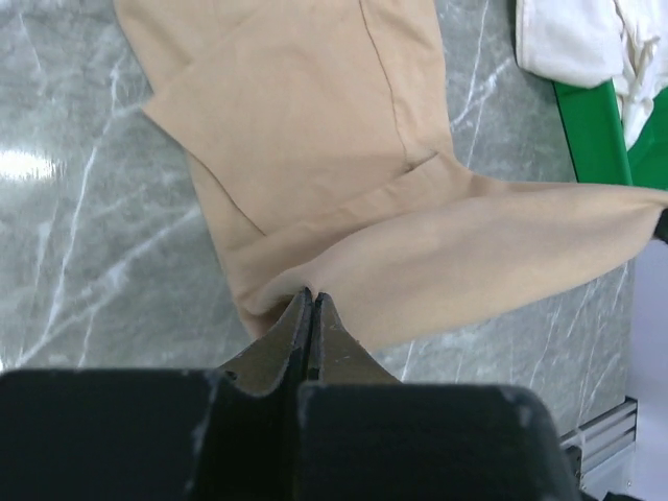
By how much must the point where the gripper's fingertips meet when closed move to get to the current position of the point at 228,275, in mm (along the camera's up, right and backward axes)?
(3, -65, -128)

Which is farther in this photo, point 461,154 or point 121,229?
point 461,154

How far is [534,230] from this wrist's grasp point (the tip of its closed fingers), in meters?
0.13

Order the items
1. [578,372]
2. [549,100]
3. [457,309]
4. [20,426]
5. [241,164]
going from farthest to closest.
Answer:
[578,372] → [549,100] → [241,164] → [457,309] → [20,426]

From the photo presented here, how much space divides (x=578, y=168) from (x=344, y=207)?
35.3cm

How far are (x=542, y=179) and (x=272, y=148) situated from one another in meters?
0.34

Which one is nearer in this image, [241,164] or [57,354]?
[57,354]

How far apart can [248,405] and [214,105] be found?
0.26 metres

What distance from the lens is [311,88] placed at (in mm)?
300

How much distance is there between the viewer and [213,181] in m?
0.27

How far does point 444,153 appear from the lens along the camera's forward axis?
365mm

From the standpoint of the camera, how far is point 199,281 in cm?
27.0

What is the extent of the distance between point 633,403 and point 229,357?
70.6cm

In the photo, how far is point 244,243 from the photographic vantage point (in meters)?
0.28

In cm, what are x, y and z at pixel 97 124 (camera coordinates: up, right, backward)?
(7.3, -13.4, -23.1)

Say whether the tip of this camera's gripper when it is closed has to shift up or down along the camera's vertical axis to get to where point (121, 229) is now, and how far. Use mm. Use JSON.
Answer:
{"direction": "up", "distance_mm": 32}

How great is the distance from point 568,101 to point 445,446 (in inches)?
21.12

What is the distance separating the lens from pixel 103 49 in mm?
230

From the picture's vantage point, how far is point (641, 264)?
63.6cm

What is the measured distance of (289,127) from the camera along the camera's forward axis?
292mm

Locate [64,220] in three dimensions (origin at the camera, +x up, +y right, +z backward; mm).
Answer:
(18, -150, -227)

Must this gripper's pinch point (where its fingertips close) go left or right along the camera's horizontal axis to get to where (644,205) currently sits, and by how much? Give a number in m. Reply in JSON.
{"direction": "right", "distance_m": 0.181}

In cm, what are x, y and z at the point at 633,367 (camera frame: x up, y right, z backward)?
(-18.9, 49.5, -66.6)

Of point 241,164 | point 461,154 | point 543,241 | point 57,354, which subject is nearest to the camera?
point 543,241

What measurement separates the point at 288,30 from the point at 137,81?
112mm

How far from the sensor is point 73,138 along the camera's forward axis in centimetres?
22.6

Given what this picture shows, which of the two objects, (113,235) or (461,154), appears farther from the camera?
(461,154)
